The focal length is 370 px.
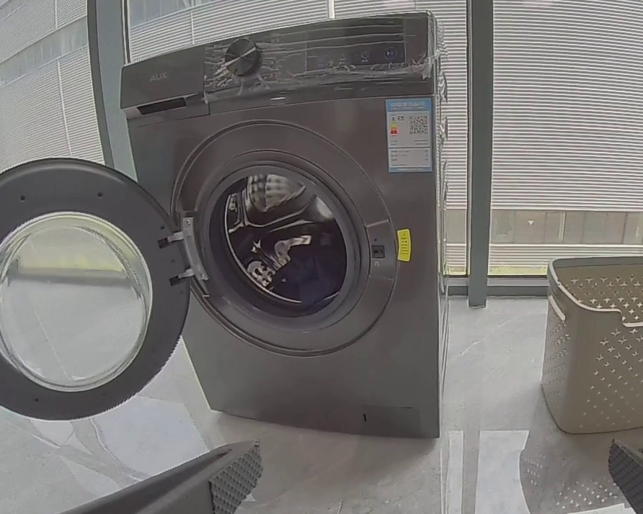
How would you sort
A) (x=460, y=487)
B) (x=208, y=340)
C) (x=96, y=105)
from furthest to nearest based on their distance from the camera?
1. (x=96, y=105)
2. (x=208, y=340)
3. (x=460, y=487)

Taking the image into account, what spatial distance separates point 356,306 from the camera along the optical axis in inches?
26.73

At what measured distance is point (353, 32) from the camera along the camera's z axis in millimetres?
497

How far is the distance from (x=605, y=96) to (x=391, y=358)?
1.09 metres

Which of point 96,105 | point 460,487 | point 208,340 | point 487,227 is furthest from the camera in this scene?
point 96,105

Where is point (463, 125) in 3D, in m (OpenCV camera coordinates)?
(0.442, -0.433, 1.114)

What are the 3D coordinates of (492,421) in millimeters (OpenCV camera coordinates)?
(384, 394, 772)

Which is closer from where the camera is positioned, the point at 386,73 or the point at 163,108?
the point at 386,73

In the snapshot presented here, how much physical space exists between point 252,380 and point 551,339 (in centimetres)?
68.5

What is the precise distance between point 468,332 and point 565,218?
55.5cm

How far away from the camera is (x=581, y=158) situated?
1042 mm

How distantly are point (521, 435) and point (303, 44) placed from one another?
2.893ft

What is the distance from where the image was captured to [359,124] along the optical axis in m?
0.55

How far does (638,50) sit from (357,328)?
124.3 centimetres

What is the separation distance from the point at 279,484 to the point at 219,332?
13.65 inches

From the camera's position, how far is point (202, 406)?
100.1cm

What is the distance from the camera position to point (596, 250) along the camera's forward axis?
3.770 ft

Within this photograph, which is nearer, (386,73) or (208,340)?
(386,73)

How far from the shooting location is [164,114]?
658 millimetres

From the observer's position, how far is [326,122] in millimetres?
562

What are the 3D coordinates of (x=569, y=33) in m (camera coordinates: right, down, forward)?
(0.739, -0.729, 0.897)

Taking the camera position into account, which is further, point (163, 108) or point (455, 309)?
point (455, 309)

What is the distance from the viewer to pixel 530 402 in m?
0.79
